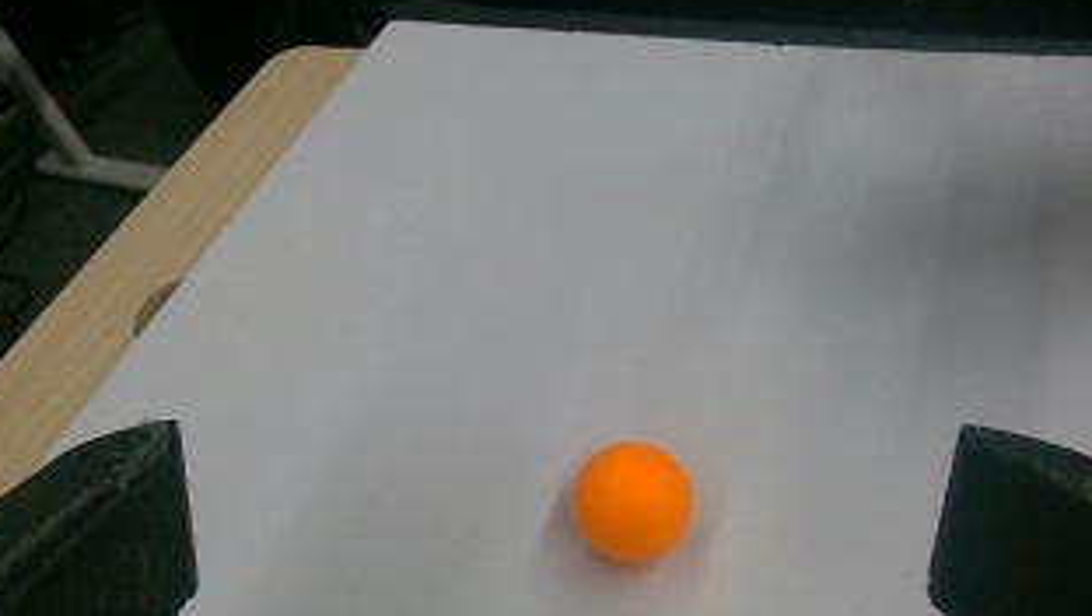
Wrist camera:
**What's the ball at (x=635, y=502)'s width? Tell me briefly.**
Side to side, the width of the ball at (x=635, y=502) is about 40 millimetres.

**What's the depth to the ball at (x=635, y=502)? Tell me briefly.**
Seen from the camera, the ball at (x=635, y=502) lies at a depth of 243 millimetres.

